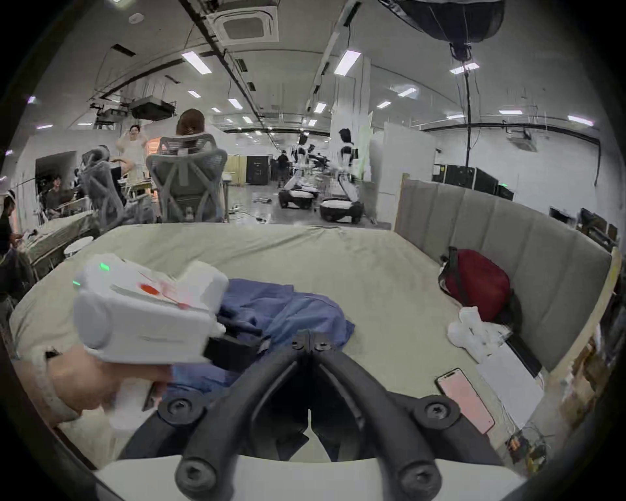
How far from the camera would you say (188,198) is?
1.01 m

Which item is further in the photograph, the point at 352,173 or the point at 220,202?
the point at 352,173

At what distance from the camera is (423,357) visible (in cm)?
30.1

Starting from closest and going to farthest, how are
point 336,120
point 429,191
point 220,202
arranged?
point 429,191
point 220,202
point 336,120

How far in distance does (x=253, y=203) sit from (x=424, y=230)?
12.745 feet

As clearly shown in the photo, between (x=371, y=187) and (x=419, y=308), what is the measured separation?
10.422 feet

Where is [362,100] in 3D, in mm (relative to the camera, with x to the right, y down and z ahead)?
(1537, -4727, 4459)

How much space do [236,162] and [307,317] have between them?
7.99m

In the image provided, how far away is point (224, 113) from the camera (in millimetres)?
5984

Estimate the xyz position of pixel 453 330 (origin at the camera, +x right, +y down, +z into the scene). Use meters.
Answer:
(0.353, 0.200, 0.353)

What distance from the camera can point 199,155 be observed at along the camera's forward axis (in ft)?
2.74

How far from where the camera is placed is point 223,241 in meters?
0.75

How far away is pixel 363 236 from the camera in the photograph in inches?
37.83

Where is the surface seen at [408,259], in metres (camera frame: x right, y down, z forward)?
(0.412, 0.038, 0.734)

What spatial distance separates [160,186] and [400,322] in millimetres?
1409

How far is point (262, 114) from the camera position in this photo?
651.1 cm

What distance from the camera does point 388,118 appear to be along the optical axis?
6.24 metres

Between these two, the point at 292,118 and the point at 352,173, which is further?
the point at 292,118

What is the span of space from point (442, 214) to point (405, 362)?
0.66 m

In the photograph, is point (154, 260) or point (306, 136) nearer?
point (154, 260)

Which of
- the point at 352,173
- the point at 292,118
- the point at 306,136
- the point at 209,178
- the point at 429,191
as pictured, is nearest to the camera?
the point at 429,191

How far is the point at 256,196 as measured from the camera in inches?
192.40
